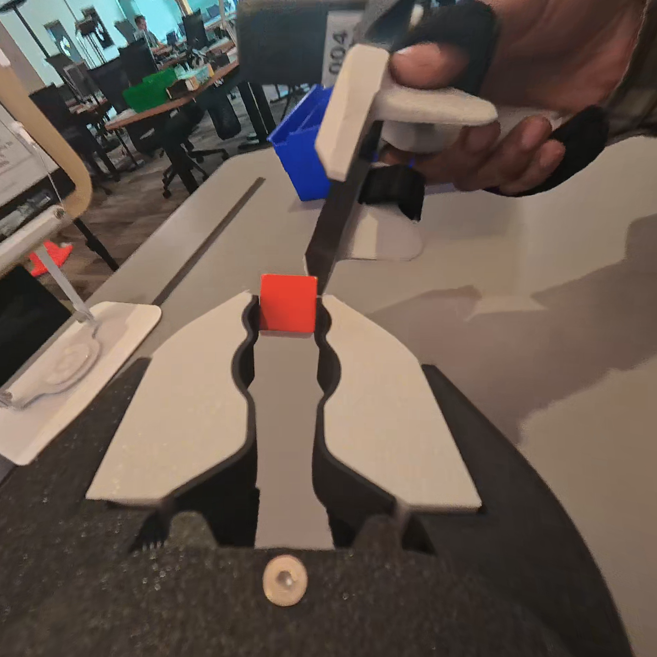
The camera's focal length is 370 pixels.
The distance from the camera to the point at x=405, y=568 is five centimetres.
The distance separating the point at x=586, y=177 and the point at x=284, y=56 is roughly thirty-four centimetres.
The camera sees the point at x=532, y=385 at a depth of twenty-seven centimetres.
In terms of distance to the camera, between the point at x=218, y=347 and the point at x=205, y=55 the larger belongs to the point at x=205, y=55.
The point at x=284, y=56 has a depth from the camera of twenty-two centimetres.
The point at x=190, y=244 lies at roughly fifty-eight centimetres from the camera.
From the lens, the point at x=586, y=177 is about forty centimetres away.
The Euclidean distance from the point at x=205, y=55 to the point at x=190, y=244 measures two hundred eighty-five centimetres.
